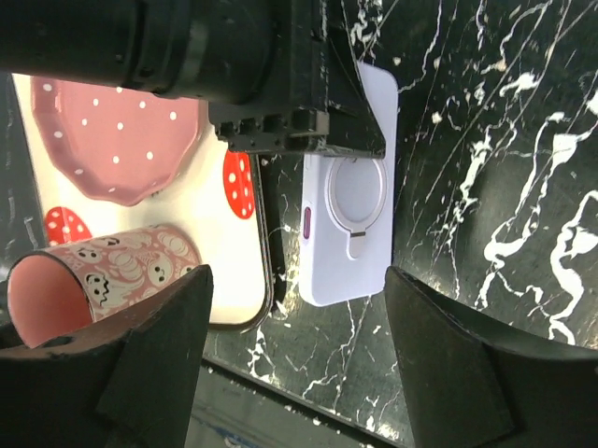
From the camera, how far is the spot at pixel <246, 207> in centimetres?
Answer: About 31.0 centimetres
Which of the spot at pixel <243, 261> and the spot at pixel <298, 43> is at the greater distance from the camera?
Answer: The spot at pixel <243, 261>
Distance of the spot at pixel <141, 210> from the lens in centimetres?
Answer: About 35.3 centimetres
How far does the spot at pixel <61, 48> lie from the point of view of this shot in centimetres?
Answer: About 11.3 centimetres
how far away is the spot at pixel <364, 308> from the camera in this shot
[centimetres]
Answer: About 29.3 centimetres
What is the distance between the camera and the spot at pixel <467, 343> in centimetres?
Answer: About 7.6 centimetres
